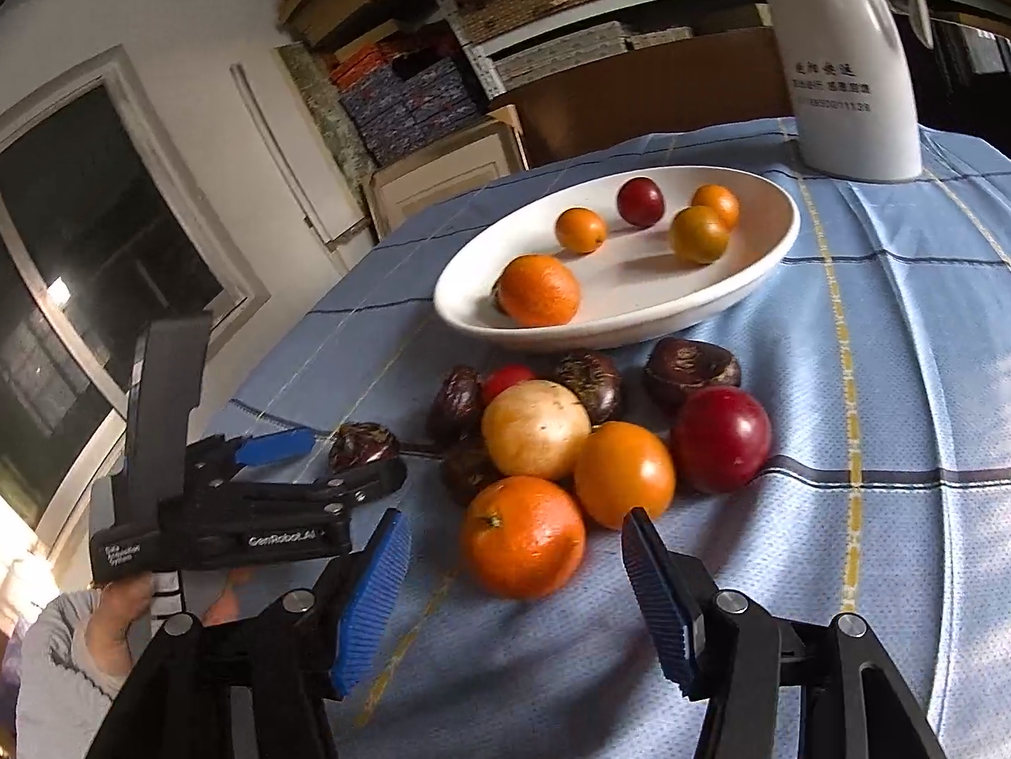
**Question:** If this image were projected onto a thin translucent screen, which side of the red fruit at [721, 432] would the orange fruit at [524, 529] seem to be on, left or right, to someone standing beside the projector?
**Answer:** left

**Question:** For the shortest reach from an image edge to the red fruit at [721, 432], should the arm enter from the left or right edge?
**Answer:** right

